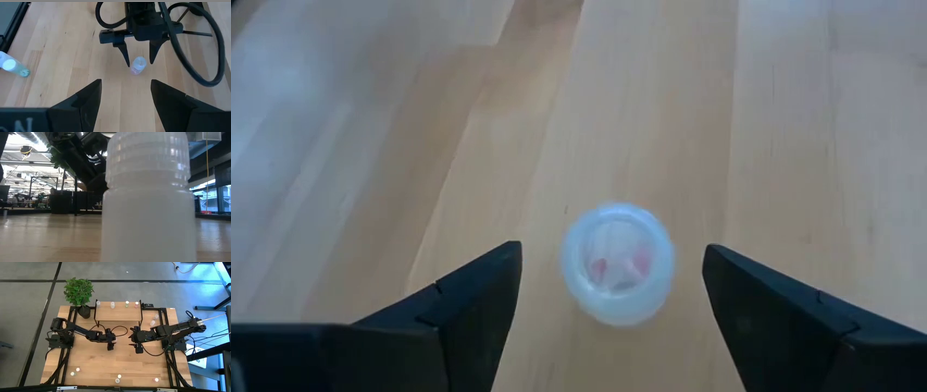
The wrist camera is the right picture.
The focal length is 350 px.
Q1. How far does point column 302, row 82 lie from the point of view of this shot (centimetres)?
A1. About 23.4cm.

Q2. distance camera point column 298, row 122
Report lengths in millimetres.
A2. Roughly 221mm from the viewpoint.

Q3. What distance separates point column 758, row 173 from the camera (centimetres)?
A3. That's 16.2cm.

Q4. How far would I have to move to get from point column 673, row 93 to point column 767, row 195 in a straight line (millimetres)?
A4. It's about 71mm.

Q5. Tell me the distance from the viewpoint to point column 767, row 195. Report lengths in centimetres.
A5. Close to 15.8cm.

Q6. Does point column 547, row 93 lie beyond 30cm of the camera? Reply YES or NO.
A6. NO

